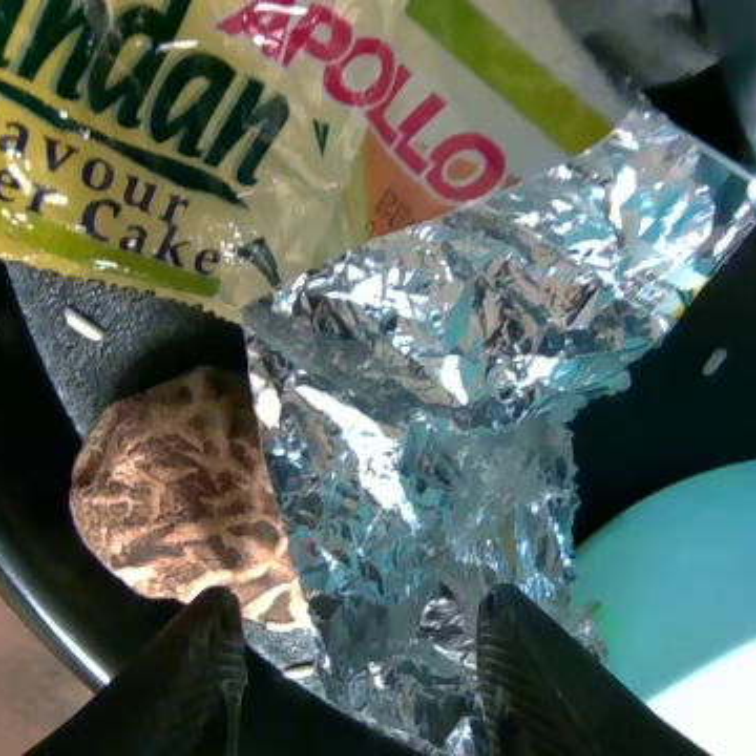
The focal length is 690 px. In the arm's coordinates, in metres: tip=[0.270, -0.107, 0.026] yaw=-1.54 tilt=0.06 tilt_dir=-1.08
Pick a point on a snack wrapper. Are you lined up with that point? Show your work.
Snack wrapper: at (169, 145)
Where the gripper would land: (356, 619)
Error right in the image ≈ -0.020 m
Error up in the image ≈ 0.063 m
Image right, in the arm's axes = (cos(yaw), sin(yaw)) = (cos(-1.54), sin(-1.54)) = (0.031, -1.000)
Image up, in the arm's axes = (-sin(yaw), cos(yaw)) = (1.000, 0.031)
Move = error right · image right + error up · image up = -0.020 · (0.031, -1.000) + 0.063 · (1.000, 0.031) = (0.062, 0.022) m
New position = tip + move = (0.270, -0.107) + (0.062, 0.022) = (0.332, -0.085) m
Distance to move = √(0.062² + 0.022²) = 0.066 m
Lined up (within 0.02 m)? 0.066 ≥ 0.02, so no
